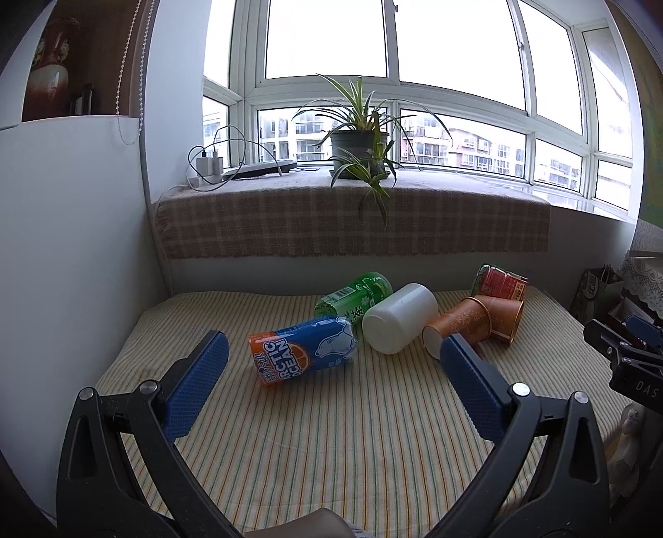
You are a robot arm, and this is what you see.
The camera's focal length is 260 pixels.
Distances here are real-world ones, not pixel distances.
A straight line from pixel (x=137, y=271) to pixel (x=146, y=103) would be 14 in long.
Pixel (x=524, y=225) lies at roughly 19 in from the camera.
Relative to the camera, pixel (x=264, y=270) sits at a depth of 20 in.
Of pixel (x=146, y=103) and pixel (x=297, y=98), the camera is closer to pixel (x=146, y=103).
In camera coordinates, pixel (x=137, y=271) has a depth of 16 in.
